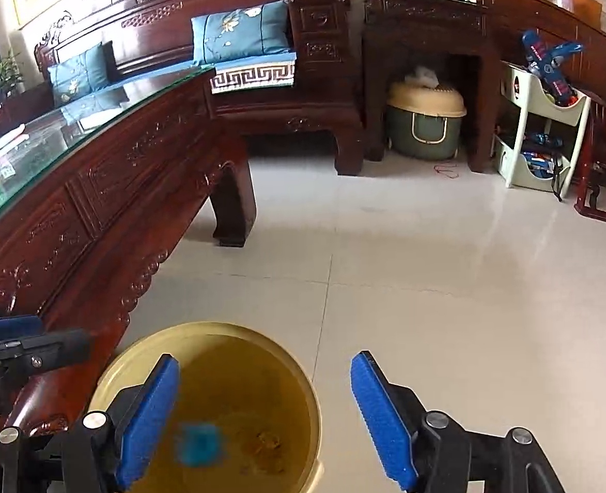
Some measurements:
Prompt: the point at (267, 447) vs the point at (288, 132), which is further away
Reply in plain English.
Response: It's the point at (288, 132).

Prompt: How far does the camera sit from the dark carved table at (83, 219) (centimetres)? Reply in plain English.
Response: I'd say 34 centimeters.

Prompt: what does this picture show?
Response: a gripper with blue pads is over a yellowish bin in a tiled room with dark carved wooden furniture and blue cushions.

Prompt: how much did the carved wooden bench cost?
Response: can't tell from the photo

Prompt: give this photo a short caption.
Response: gripper above a bin in a living room

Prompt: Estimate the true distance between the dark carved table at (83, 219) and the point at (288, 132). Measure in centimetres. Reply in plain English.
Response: roughly 87 centimeters

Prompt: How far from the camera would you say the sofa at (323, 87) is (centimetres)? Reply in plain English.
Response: Depth: 101 centimeters.

